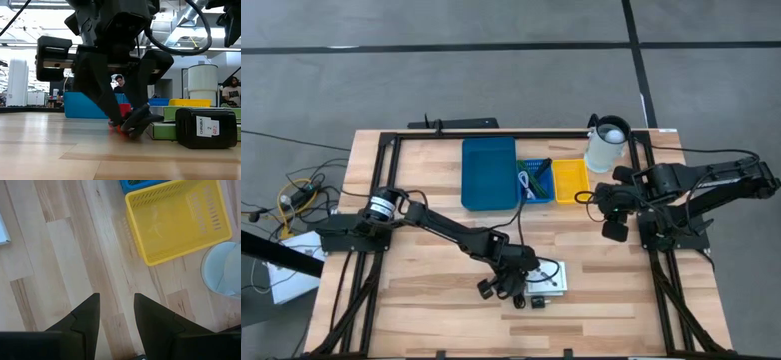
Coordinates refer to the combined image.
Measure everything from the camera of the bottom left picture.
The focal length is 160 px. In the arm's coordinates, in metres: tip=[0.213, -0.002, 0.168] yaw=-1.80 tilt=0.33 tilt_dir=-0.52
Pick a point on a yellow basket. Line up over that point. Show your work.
Yellow basket: pixel (176, 220)
Where the gripper would land: (97, 277)
Error right in the image ≈ 0.150 m
Error up in the image ≈ 0.108 m
Image right, in the arm's axes = (cos(yaw), sin(yaw)) = (cos(-1.80), sin(-1.80)) = (-0.227, -0.974)
Image up, in the arm's axes = (-sin(yaw), cos(yaw)) = (0.974, -0.227)
Move = error right × image right + error up × image up = 0.150 × (-0.227, -0.974) + 0.108 × (0.974, -0.227) = (0.071, -0.171) m
Target = tip + move = (0.213, -0.002) + (0.071, -0.171) = (0.284, -0.173) m
Distance to move = √(0.071² + (-0.171)²) = 0.185 m
Already lined up (within 0.02 m)? 0.185 ≥ 0.02, so no
